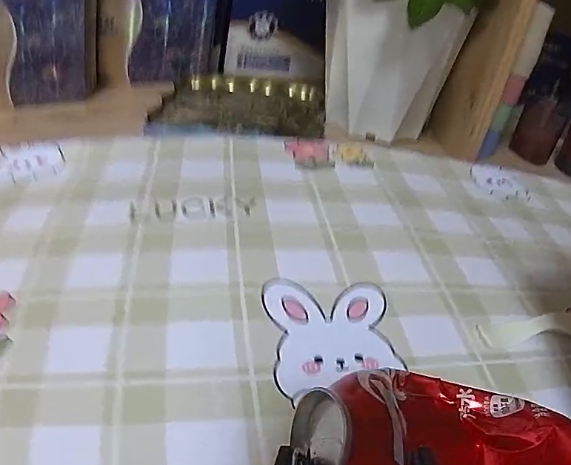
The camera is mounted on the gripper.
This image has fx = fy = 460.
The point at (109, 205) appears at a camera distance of 32 centimetres.
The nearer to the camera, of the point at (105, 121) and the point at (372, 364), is the point at (372, 364).
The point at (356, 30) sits 46 centimetres from the camera.
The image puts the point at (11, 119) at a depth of 53 centimetres.
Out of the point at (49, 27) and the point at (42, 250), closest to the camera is the point at (42, 250).
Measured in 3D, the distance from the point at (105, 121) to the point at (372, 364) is 44 centimetres.
